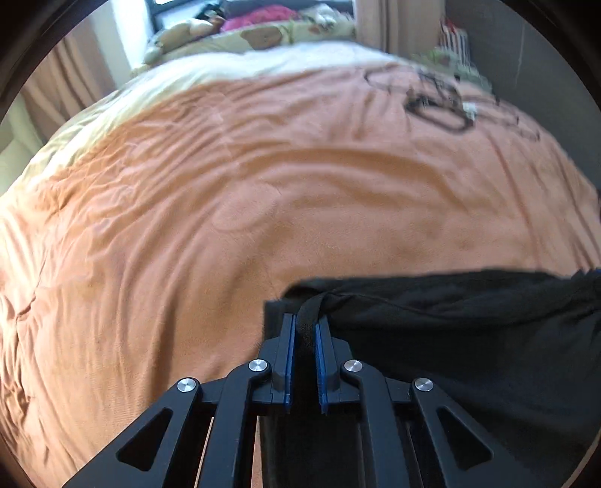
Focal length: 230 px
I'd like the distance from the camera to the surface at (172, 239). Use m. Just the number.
0.166
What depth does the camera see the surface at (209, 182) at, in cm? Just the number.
19.7
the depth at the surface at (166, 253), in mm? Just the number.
159
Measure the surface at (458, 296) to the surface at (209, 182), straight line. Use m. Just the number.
0.225
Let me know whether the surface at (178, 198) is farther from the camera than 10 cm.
yes
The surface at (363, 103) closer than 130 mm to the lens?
no
